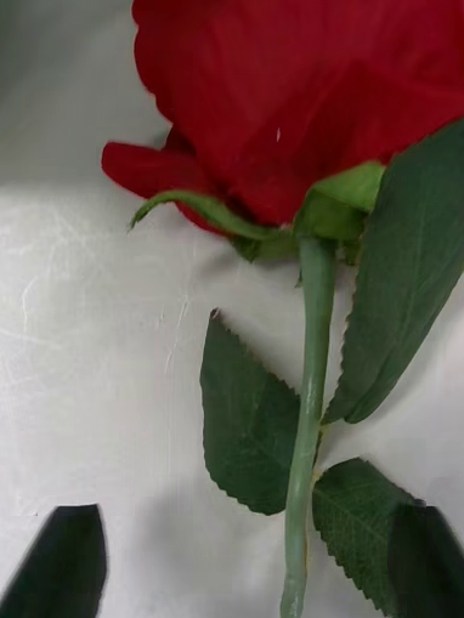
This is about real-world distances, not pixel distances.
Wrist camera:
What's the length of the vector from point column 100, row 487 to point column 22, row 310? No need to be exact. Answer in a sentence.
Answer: It comes to 53 mm.
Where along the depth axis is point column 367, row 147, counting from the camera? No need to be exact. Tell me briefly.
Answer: About 81 mm.
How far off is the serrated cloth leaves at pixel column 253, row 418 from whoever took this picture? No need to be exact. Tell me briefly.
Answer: About 120 mm.
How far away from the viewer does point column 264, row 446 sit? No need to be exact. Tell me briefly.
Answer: Somewhere near 121 mm.
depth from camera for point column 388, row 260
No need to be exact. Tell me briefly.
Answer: Close to 89 mm.
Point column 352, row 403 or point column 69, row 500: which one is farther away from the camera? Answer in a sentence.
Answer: I'd go with point column 69, row 500.
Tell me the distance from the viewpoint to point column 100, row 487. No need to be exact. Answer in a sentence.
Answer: The camera is 132 mm from point column 100, row 487.
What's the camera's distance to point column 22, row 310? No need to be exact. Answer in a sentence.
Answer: Its depth is about 135 mm.
